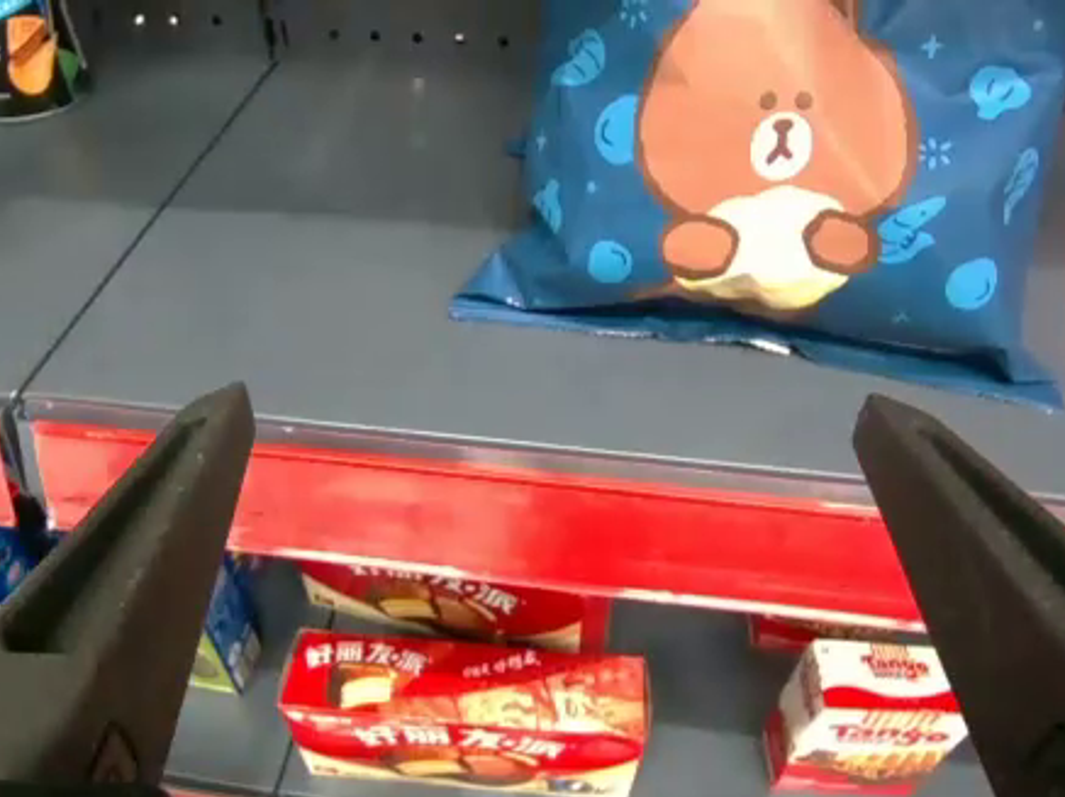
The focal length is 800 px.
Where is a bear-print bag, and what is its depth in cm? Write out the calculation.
Location: (785, 147)
Edge pixels: (528, 162), (1038, 201)
Apparent size = √((1038 - 528)² + (201 - 162)²) = 511 px
Actual size ≈ 17.2 cm
Distance = focal length × actual size / apparent size = 800 × 17.2 / 511 = 26.9 cm
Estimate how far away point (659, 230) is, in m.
0.273
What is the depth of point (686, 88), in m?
0.253
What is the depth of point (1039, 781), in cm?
8.1
